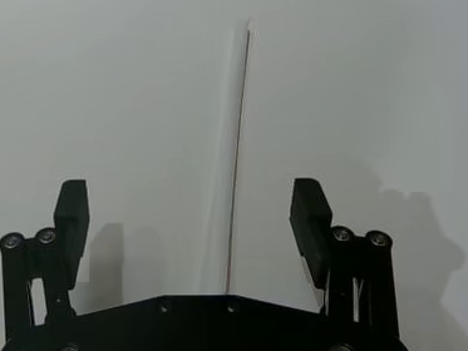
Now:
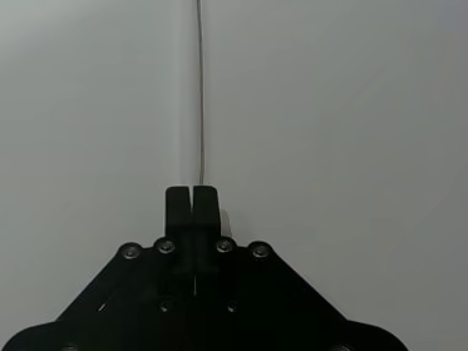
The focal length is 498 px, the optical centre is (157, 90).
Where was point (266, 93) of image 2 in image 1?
[241, 119]
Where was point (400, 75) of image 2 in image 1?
[369, 100]
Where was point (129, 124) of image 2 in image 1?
[112, 152]
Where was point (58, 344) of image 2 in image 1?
on the gripper
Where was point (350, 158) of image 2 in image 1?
hidden
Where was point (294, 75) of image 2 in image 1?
[268, 102]
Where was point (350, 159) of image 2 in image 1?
hidden
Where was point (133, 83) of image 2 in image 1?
[116, 112]
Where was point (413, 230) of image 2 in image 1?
hidden
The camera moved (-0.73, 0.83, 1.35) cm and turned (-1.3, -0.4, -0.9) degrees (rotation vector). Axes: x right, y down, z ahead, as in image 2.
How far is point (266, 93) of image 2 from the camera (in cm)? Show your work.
Same point in image 1: (241, 119)
Lens distortion: small
Without the rotation = (241, 119) rotated by (1.3, 0.4, 0.9) degrees = (244, 109)
Disparity in x = 244 - 266 = -22 px
Pixels from centre = 244 - 157 = 87 px
Depth = (focal length * move right - pixels from centre * move ahead) / disparity = (498 * (-0.73) - 87 * 1.35) / (-22) = (-363.54 - 117.45) / (-22) = -480.99 / (-22) = 21.9 cm
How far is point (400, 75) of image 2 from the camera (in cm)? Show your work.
Same point in image 1: (369, 100)
Lens distortion: small
Without the rotation = (369, 100) rotated by (1.3, 0.4, 0.9) degrees = (373, 92)
Disparity in x = 373 - 400 = -27 px
Pixels from centre = 373 - 157 = 216 px
Depth = (focal length * move right - pixels from centre * move ahead) / disparity = (498 * (-0.73) - 216 * 1.35) / (-27) = (-363.54 - 291.6) / (-27) = -655.14 / (-27) = 24.3 cm
